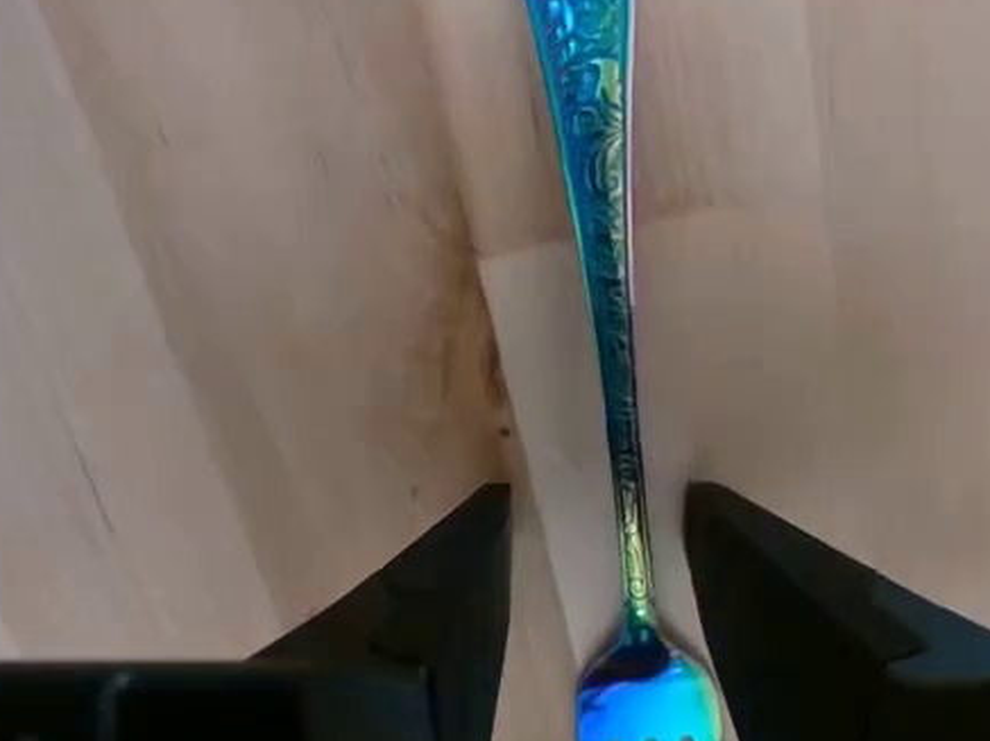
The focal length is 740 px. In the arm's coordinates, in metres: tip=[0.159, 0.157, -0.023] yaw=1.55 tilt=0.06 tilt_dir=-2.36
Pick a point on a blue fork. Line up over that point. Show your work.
Blue fork: at (617, 361)
Going straight down, the gripper lands at: (613, 507)
Offset right in the image ≈ -0.001 m
Offset up in the image ≈ 0.026 m
Image right, in the arm's axes = (cos(yaw), sin(yaw)) = (cos(1.55), sin(1.55)) = (0.021, 1.000)
Image up, in the arm's axes = (-sin(yaw), cos(yaw)) = (-1.000, 0.021)
Move = offset right * image right + offset up * image up = -0.001 * (0.021, 1.000) + 0.026 * (-1.000, 0.021) = (-0.026, 0.000) m
New position = tip + move = (0.159, 0.157) + (-0.026, 0.000) = (0.133, 0.157) m
Distance to move = sqrt((-0.026)^2 + 0.000^2) = 0.026 m
Lined up to begin with (within 0.02 m)? 0.026 >= 0.02, so no
